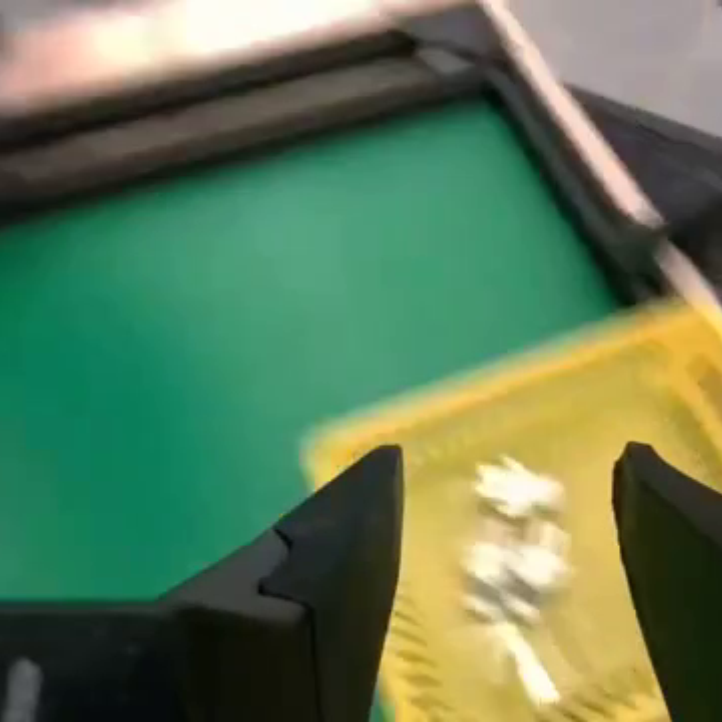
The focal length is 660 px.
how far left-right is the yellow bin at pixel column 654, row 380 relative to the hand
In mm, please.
right by 72mm
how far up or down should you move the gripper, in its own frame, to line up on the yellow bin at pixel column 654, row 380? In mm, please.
down by 41mm
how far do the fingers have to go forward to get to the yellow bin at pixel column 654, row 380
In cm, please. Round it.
14cm
